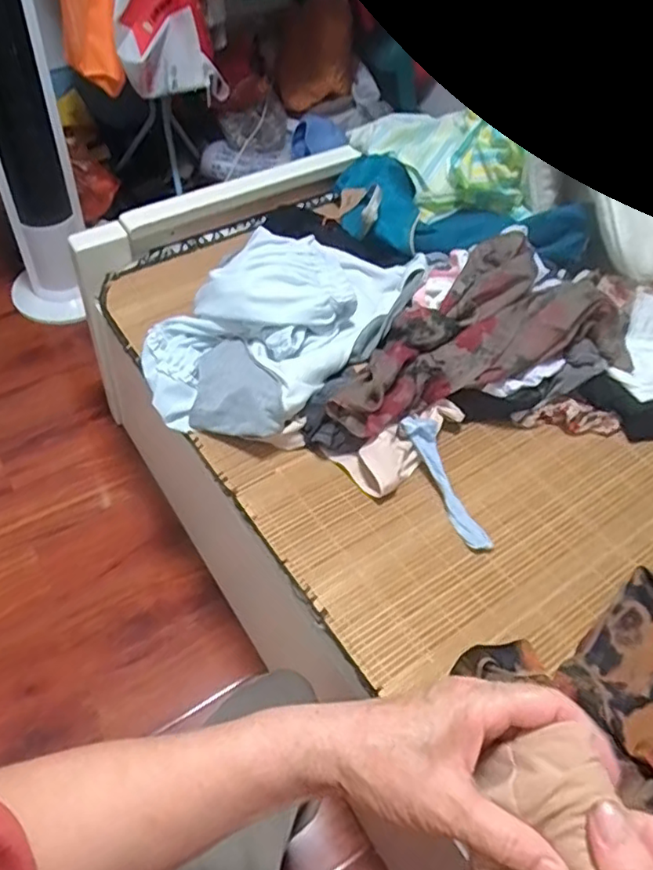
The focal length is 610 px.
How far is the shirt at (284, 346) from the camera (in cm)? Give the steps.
Opposite edges: (158, 412), (424, 258)
Physical size ≈ 45.2 cm
Size in pixels = √((424 - 158)² + (412 - 258)²) = 307 px
Depth = focal length × physical size / size in pixels = 610 × 45.2 / 307 = 89.8 cm
